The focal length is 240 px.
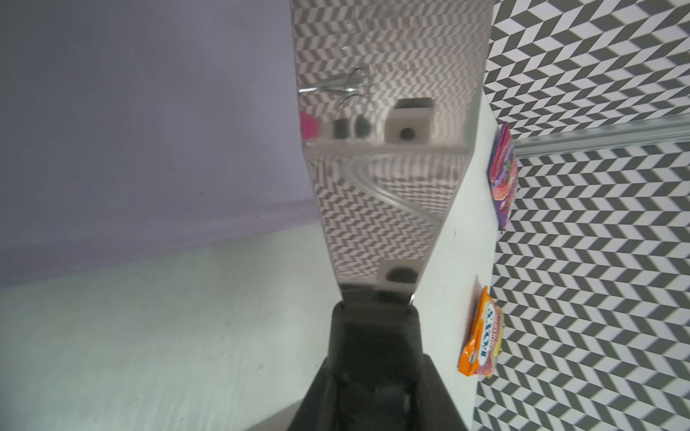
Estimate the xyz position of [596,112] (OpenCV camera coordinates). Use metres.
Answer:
(0.450, -0.191, 0.448)

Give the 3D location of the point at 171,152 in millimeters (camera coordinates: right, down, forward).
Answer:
(-84, -30, 110)

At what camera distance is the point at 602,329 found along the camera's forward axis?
459mm

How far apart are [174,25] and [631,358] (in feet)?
2.402

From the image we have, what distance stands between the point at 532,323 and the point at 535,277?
0.302 ft

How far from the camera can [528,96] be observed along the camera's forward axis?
444 millimetres

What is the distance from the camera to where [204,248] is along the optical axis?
12.3 cm

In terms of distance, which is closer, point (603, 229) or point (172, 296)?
point (172, 296)

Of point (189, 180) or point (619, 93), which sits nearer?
point (189, 180)

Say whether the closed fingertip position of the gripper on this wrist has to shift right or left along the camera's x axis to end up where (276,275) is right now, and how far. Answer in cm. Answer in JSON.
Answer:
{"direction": "left", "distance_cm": 5.6}

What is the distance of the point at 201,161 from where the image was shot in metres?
0.120

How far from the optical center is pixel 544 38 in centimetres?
34.0

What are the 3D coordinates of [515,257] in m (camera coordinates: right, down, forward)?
(0.373, 0.075, 0.559)

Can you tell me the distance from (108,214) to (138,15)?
0.078 m

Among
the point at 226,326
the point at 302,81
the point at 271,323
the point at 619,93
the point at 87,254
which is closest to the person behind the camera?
the point at 302,81

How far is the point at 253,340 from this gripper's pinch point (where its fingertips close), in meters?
0.086

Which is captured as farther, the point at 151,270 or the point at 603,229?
the point at 603,229

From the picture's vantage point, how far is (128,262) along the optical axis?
101mm

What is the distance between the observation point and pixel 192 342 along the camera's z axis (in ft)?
0.400

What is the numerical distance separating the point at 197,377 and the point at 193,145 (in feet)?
0.359

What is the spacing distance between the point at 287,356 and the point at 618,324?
61.2 centimetres

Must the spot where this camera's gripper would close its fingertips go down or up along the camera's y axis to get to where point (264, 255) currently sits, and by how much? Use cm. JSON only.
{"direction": "up", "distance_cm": 3.2}

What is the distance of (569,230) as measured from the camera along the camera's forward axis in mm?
510

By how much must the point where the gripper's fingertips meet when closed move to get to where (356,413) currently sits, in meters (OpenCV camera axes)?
(-0.004, -0.001, -0.027)

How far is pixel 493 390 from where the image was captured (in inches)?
21.78

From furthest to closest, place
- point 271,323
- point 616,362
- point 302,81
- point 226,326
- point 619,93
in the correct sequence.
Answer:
point 616,362 > point 619,93 > point 271,323 > point 226,326 > point 302,81

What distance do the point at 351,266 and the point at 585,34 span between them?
47.2cm
